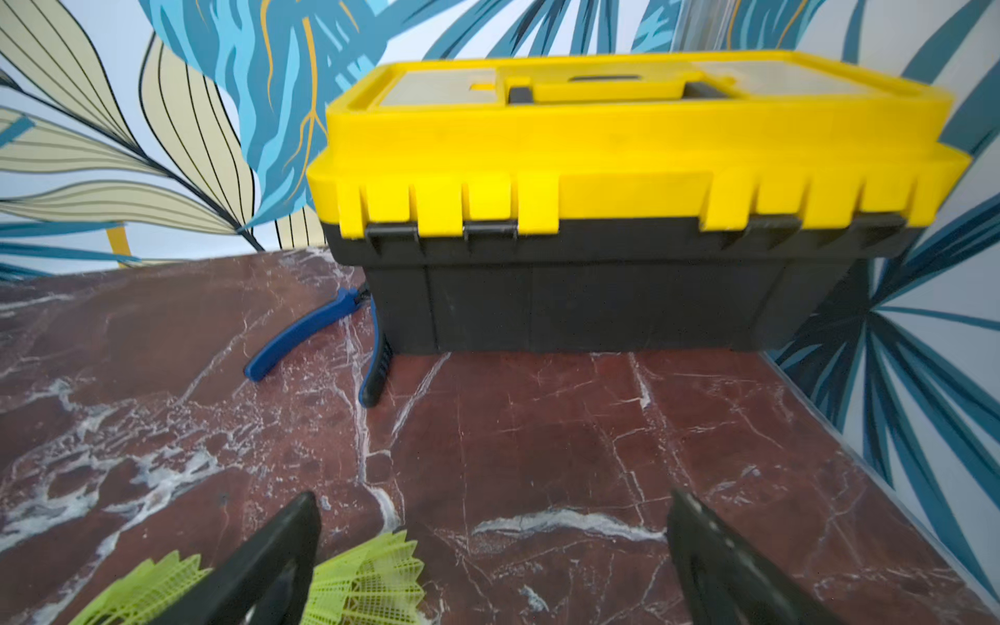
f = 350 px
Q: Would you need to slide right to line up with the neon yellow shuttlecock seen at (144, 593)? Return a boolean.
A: False
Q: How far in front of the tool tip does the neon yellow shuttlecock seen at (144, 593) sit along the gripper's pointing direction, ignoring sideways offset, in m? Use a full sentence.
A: Ignoring sideways offset, the neon yellow shuttlecock seen at (144, 593) is ahead of the fingertips along the gripper's pointing direction by 0.026 m.
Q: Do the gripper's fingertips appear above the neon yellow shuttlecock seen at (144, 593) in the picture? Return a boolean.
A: True.
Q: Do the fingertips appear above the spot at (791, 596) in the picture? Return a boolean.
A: True.
